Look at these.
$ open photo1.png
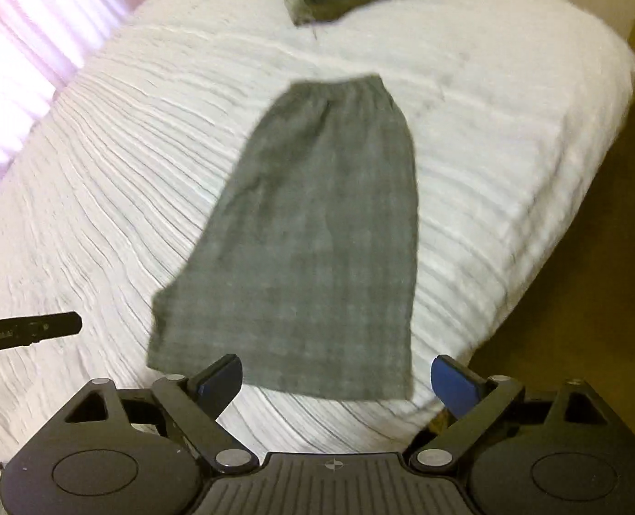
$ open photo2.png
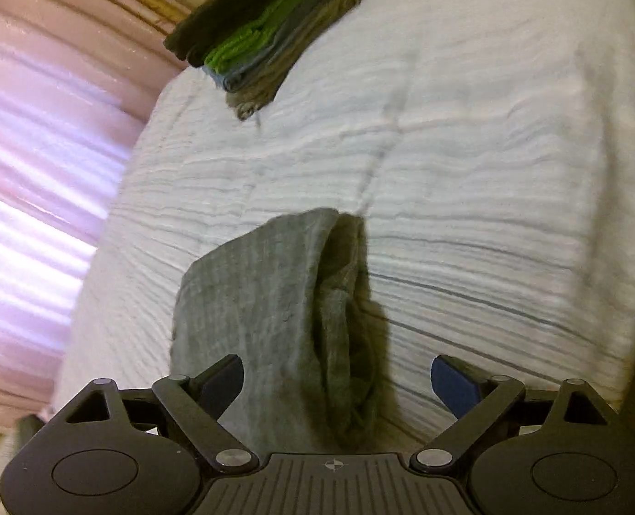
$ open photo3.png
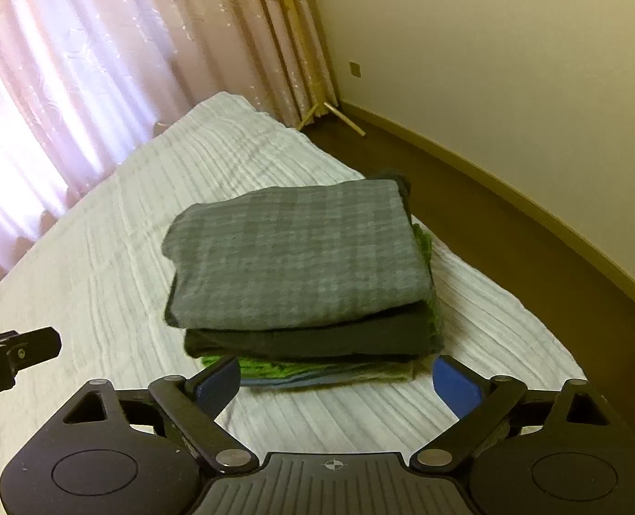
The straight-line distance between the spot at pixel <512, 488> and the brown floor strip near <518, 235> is one hundred thirty-seven centimetres.
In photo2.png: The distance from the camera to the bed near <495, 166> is sixteen centimetres.
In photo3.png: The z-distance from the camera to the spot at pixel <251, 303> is thirty centimetres.
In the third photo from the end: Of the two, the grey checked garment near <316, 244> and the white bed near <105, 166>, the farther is the white bed.
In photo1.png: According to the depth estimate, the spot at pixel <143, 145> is fifty-three centimetres from the camera.
